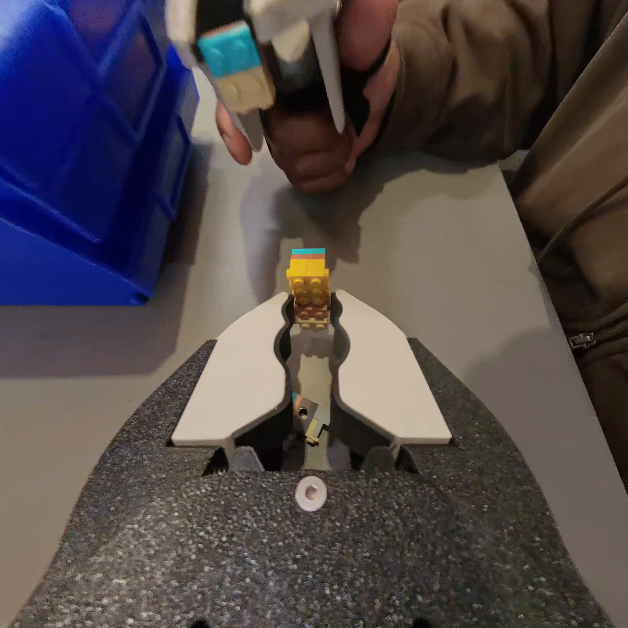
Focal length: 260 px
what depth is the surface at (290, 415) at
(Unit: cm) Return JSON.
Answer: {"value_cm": 7.6}
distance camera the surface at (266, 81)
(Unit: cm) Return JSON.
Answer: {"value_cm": 8.2}
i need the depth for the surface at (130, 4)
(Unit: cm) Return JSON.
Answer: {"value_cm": 13.5}
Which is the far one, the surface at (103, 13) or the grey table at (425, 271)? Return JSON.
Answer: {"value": "grey table at (425, 271)"}
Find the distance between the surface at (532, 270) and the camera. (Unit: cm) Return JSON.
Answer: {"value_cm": 21.9}
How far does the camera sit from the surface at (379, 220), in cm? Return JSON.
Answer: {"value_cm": 22.9}
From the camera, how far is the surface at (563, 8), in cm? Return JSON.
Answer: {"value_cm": 20.6}
